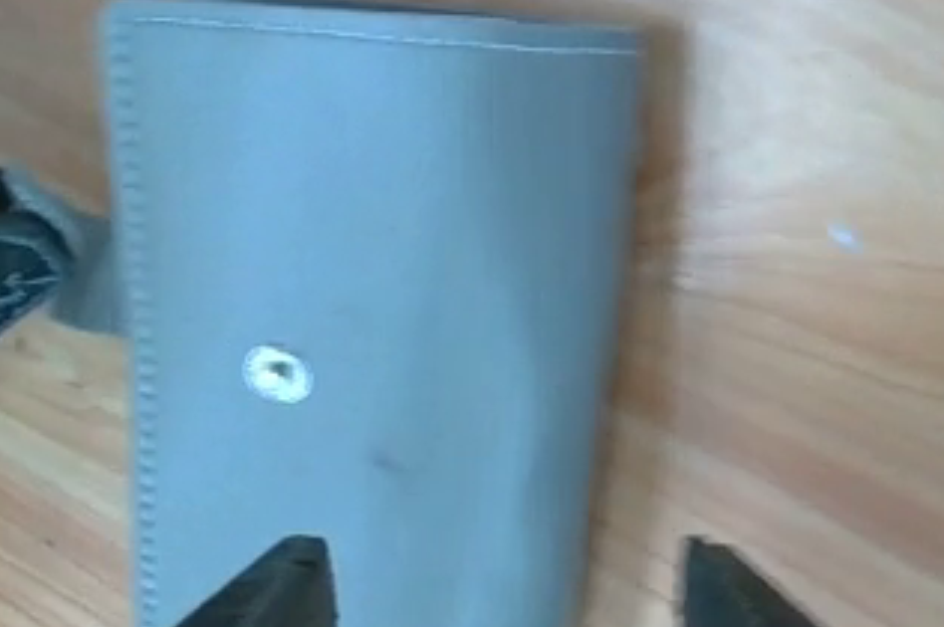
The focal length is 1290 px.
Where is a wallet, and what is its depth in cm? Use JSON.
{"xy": [371, 150], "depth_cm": 17.0}
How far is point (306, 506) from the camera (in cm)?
19.2
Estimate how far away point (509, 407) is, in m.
0.177
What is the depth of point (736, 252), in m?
0.178
